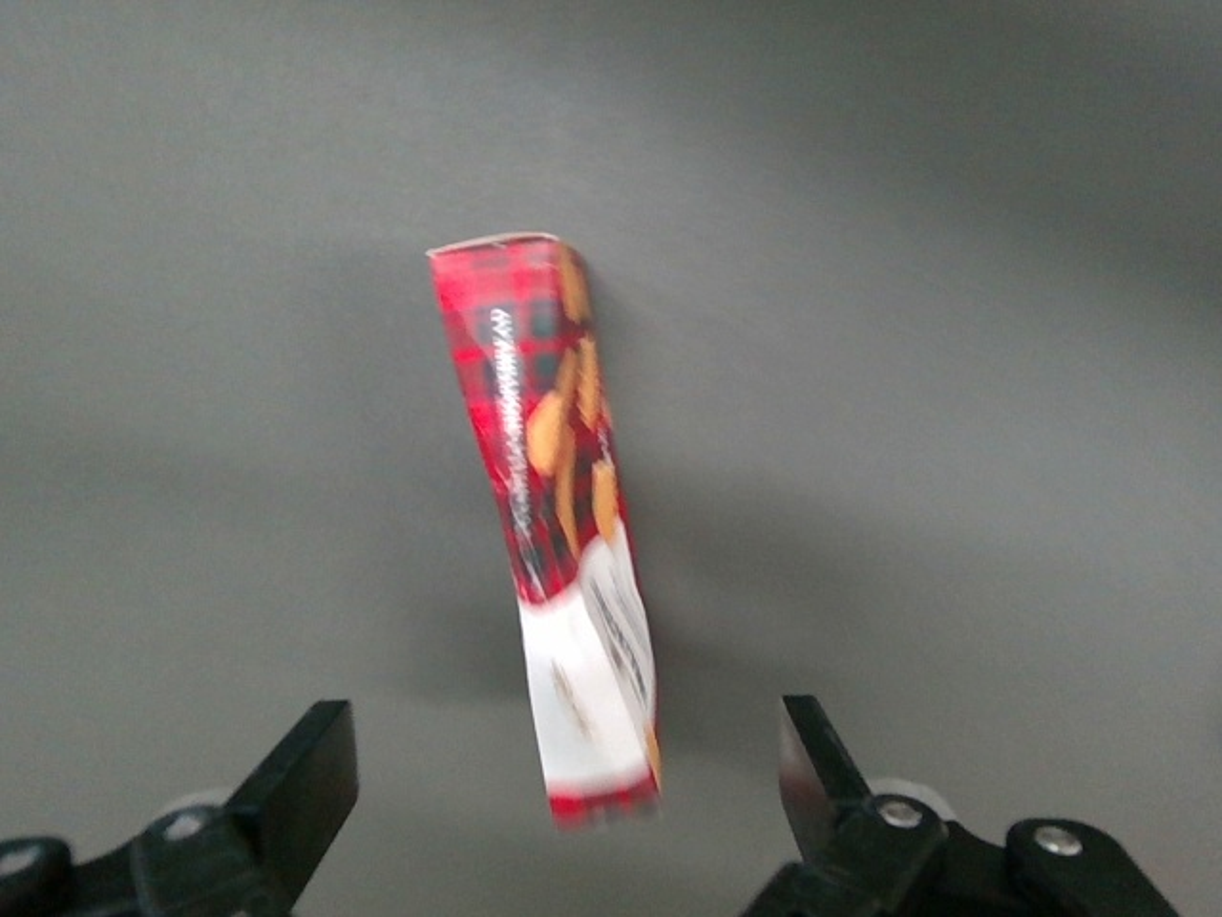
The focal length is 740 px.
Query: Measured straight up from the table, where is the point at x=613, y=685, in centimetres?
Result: 10.2 cm.
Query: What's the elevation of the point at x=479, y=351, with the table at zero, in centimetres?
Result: 10.3 cm.
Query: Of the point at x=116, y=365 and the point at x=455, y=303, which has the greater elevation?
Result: The point at x=455, y=303.
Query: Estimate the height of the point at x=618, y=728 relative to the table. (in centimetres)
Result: 10.3 cm.
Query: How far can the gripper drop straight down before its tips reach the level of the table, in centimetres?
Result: 19.3 cm.
